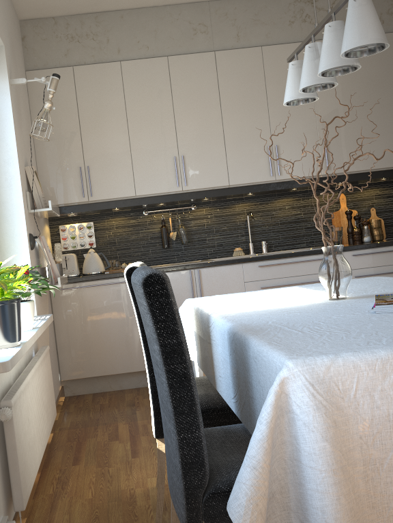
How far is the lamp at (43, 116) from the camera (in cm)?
360.9
